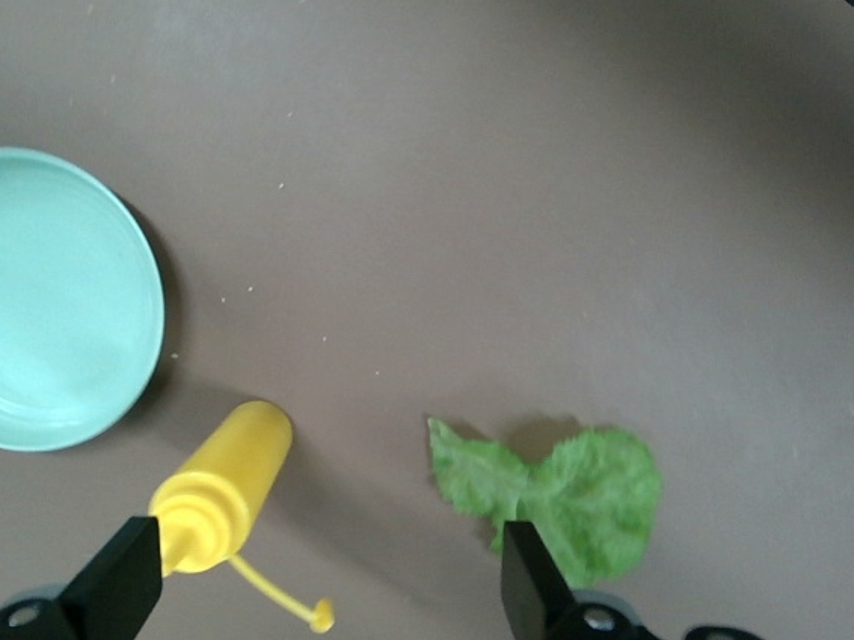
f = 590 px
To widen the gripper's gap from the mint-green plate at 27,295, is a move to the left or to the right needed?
right

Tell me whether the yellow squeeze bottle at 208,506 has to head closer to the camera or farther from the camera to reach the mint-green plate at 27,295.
farther

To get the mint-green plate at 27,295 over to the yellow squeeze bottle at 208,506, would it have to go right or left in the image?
right

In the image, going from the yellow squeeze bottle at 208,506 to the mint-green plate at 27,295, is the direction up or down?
up

